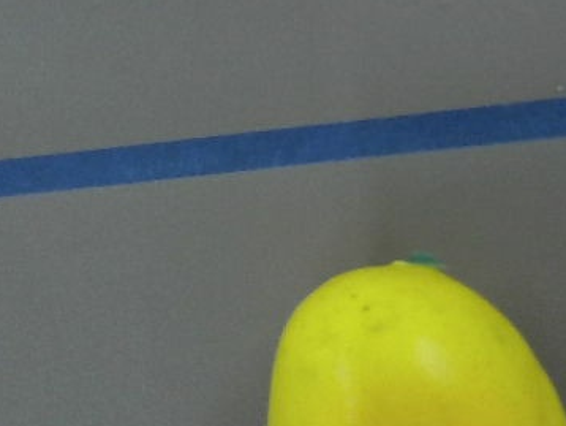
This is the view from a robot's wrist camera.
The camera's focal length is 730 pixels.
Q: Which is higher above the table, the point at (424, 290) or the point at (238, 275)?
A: point at (424, 290)
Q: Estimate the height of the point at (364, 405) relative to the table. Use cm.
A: 4.7
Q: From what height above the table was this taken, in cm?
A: 18.6
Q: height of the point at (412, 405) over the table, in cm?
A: 4.8
